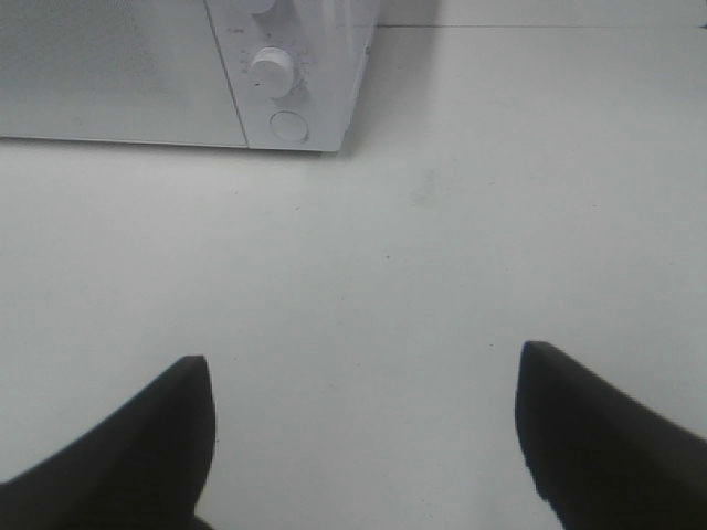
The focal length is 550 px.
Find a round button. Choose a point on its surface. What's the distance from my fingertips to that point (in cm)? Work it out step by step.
Where the fingertips would meet: at (354, 388), depth ≈ 12.0 cm
Round button: at (288, 126), depth ≈ 51.0 cm
Forward = object depth − fingertip depth = 51.0 − 12.0 = 39.0 cm
Right of the fingertips ≈ -6.0 cm
Down from the fingertips ≈ -14.1 cm
Straight-line distance = √(forward² + right² + down²) = √(39.0² + (-6.0)² + (-14.1)²) = 41.9 cm
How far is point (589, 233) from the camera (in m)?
0.47
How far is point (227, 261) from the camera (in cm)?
46.2
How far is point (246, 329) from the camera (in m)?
0.42
